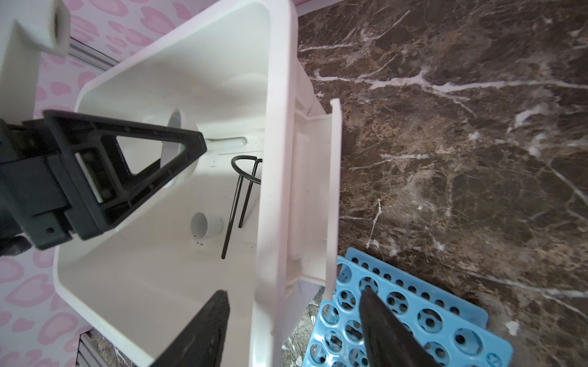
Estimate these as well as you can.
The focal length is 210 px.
To bring the white cup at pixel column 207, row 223 and the gripper together by moving only the white cup, which way should it go in the camera view: left or right?
Right
Were the photo reflected across its horizontal midline, where would the blue perforated rack at pixel column 460, row 344 end up, left or right?
Right
